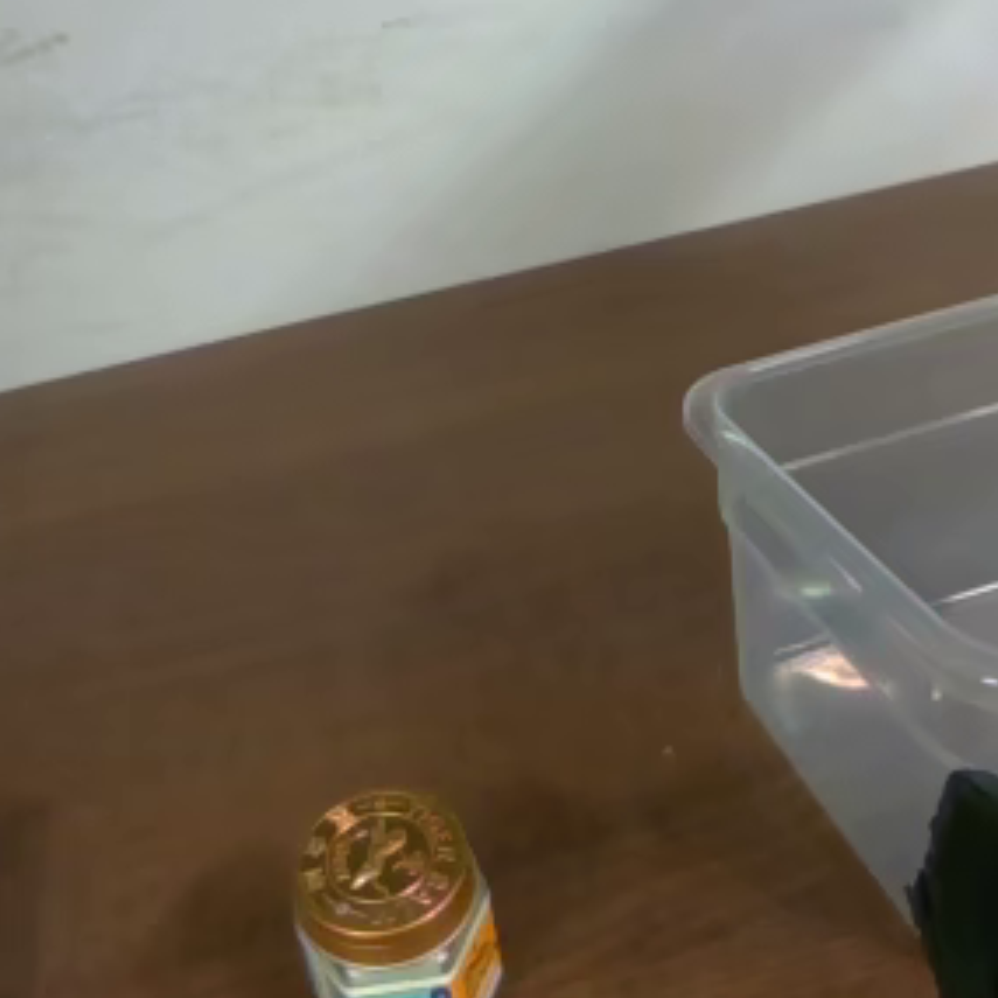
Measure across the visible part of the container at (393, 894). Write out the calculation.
Physical size ≈ 3.9 cm
Edges: (304, 943), (486, 910)
Size in pixels = √((486 - 304)² + (943 - 910)²) = 185 px
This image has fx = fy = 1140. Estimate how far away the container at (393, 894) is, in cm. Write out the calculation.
Distance = focal length × physical size / size in pixels = 1140 × 3.9 / 185 = 24.0 cm
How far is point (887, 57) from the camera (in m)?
0.63
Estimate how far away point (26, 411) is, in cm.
59.2
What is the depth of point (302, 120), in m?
0.59
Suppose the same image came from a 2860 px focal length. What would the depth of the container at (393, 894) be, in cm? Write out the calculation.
Distance = focal length × physical size / size in pixels = 2860 × 3.9 / 185 = 60.3 cm
